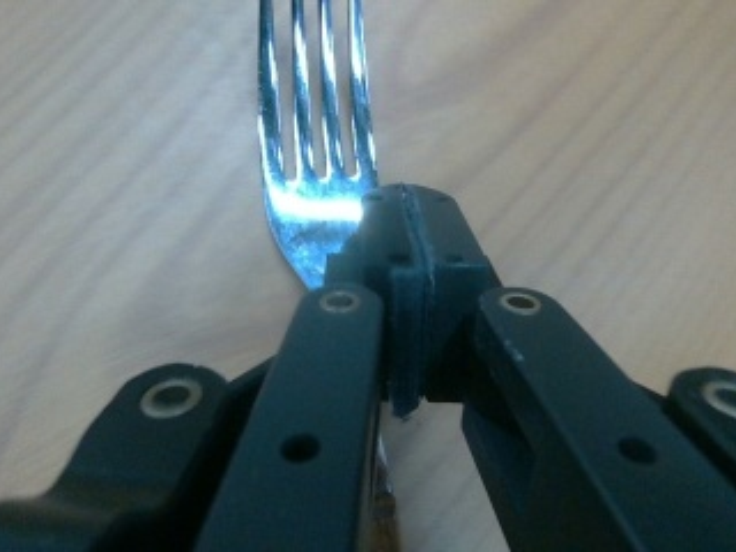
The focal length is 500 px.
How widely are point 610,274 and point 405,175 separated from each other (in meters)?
0.056

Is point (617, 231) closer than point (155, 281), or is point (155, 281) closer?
point (155, 281)

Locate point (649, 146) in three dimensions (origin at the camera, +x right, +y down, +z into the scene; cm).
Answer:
(7.1, -3.3, 12.4)

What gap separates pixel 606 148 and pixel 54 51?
4.82 inches

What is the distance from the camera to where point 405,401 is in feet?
0.275

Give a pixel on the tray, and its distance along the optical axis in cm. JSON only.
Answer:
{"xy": [626, 139], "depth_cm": 12.3}

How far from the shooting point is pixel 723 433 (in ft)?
0.180

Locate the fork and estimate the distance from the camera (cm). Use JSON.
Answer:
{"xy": [318, 173], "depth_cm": 10.6}

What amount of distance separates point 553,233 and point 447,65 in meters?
0.046

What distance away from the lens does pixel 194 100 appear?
102mm

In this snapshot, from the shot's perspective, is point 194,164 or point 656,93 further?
point 656,93

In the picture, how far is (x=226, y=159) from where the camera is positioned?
0.102 metres

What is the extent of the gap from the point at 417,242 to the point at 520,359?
0.087ft

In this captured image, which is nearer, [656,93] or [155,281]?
[155,281]

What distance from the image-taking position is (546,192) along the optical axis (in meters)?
0.117

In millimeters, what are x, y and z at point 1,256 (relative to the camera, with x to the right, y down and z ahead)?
(-69, -4, 93)

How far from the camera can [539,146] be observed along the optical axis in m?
0.118

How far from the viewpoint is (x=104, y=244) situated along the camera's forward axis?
3.82 inches

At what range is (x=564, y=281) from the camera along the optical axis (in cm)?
11.8
